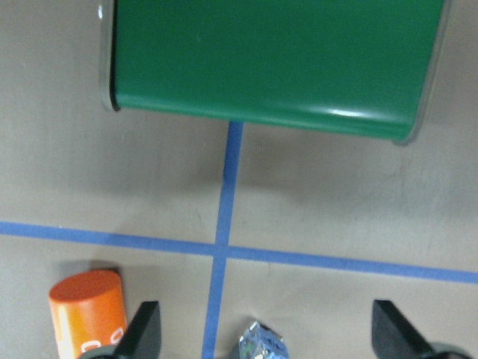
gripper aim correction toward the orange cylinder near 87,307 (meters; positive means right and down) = (-0.110, 0.028)
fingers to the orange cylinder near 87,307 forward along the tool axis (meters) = 0.055
